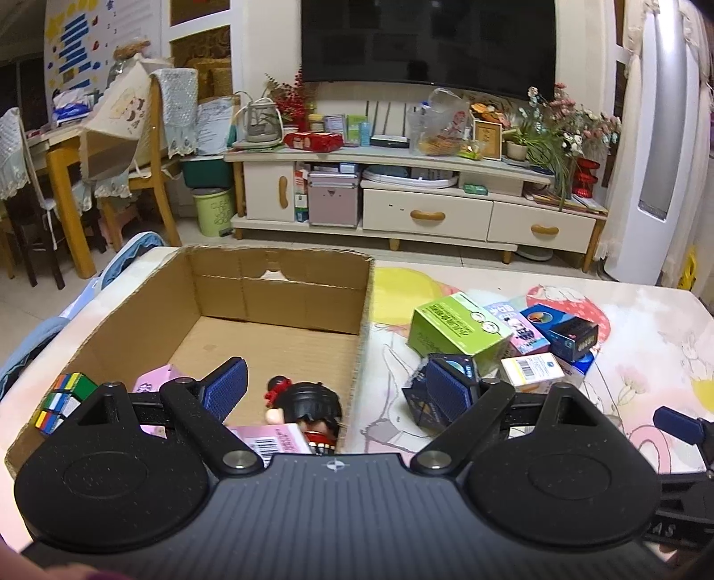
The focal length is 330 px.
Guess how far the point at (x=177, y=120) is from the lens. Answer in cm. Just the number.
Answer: 118.1
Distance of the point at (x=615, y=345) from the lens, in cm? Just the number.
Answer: 31.2
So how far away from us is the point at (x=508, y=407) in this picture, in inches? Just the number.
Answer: 3.1
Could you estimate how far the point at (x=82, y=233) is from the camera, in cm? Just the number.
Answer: 116.4
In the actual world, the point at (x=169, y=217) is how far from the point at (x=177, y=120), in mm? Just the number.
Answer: 436
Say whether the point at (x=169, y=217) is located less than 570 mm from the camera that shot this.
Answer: No.
